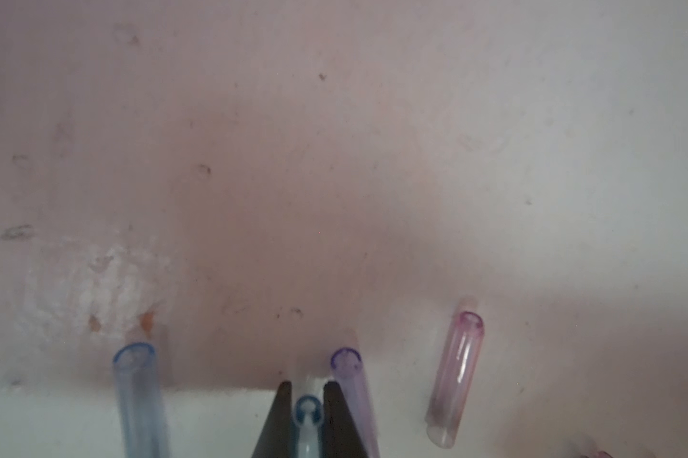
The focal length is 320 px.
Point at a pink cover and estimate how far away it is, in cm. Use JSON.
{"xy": [457, 378], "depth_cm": 11.7}
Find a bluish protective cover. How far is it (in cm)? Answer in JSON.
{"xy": [309, 417], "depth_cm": 9.4}
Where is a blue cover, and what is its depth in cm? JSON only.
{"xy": [140, 425], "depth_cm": 9.3}
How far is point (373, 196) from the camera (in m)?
0.088
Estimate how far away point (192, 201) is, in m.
0.078
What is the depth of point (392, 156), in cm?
8.6
